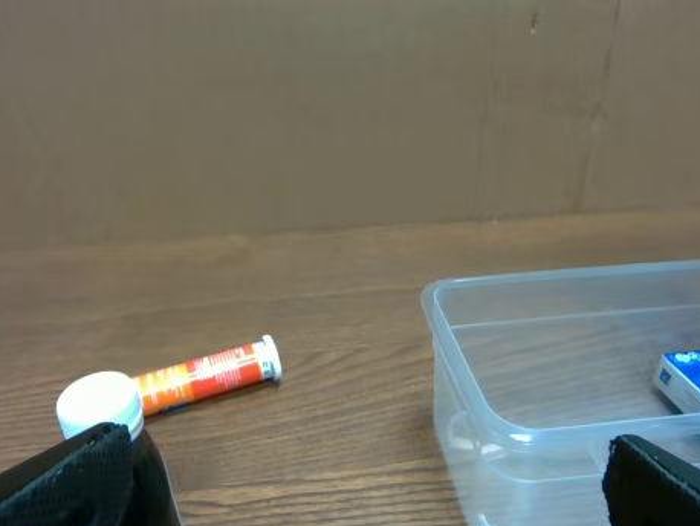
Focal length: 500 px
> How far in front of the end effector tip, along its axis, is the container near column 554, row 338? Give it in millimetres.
214 millimetres
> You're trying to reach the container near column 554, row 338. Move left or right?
Right
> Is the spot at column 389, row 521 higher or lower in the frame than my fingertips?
Lower
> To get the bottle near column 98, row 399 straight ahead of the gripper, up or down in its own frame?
Down
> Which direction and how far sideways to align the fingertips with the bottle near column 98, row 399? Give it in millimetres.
106 millimetres to the left
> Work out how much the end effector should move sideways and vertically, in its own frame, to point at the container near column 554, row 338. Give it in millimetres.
127 millimetres to the right / 114 millimetres down
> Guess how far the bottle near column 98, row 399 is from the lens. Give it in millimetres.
196 millimetres
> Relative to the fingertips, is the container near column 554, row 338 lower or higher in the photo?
Higher
